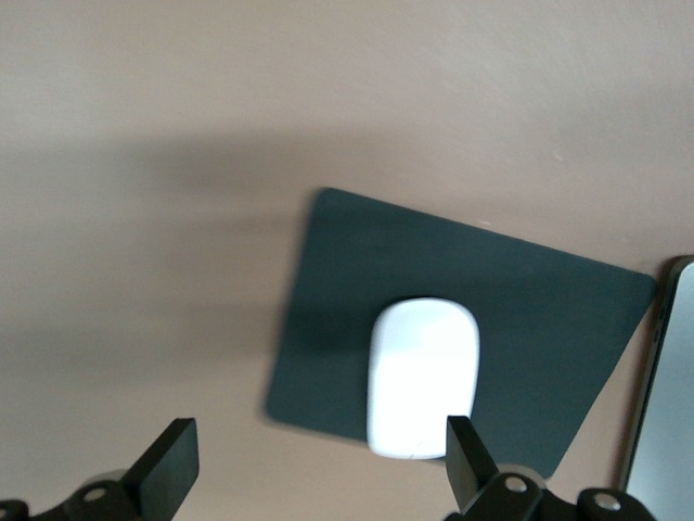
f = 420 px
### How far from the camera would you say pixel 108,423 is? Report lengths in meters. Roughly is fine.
0.29 m.

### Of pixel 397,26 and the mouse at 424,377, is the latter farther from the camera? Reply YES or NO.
YES.

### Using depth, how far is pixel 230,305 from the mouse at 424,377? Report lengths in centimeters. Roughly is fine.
12 cm.

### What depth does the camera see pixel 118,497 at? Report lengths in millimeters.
102 mm.

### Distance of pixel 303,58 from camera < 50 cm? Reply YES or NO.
YES.

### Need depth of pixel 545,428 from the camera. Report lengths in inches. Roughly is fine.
11 in.

